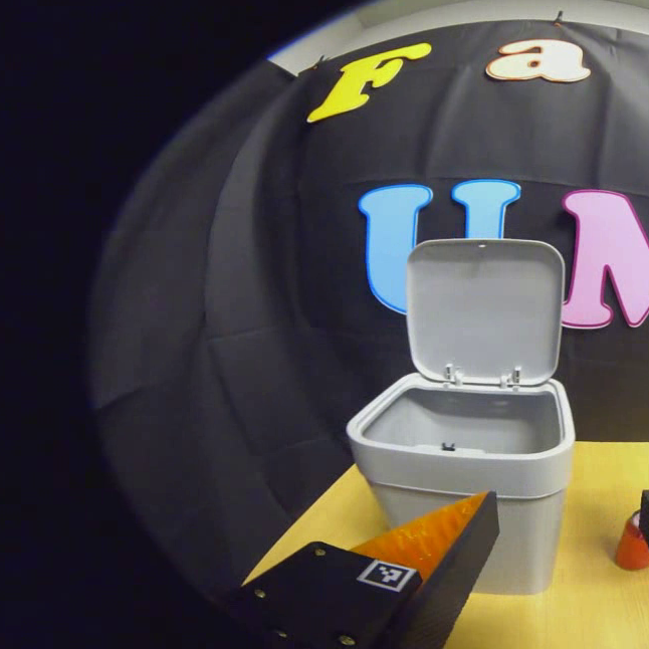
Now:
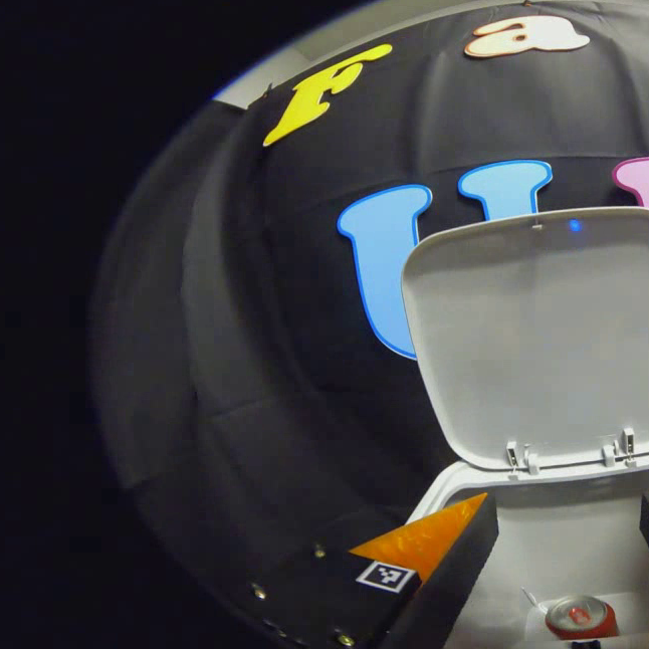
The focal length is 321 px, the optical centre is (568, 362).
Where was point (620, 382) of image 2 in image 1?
[514, 339]
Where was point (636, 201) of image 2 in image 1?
[575, 223]
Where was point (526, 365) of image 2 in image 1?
[464, 321]
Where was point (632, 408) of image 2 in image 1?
[523, 357]
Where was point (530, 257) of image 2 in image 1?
[476, 261]
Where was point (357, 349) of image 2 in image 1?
[352, 300]
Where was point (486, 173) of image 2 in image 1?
[474, 185]
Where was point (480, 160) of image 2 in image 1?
[472, 174]
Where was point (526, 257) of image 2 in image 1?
[474, 261]
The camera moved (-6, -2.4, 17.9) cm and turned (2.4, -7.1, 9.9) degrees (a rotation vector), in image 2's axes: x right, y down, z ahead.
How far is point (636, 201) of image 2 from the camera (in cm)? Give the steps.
In image 1: (575, 223)
Lens distortion: too large to triangulate
Depth ≈ 39.9 cm
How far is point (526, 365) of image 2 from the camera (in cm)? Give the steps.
In image 1: (464, 321)
Lens distortion: too large to triangulate
Depth ≈ 22.1 cm
